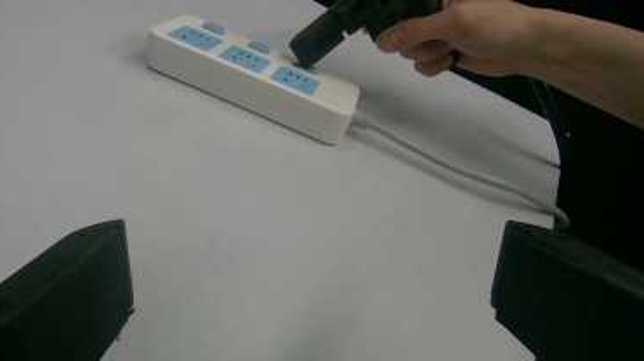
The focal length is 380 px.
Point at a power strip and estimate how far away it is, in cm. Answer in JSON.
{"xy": [217, 61], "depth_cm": 27.4}
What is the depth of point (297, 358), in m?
0.16
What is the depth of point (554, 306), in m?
0.07
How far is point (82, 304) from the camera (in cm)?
7.2
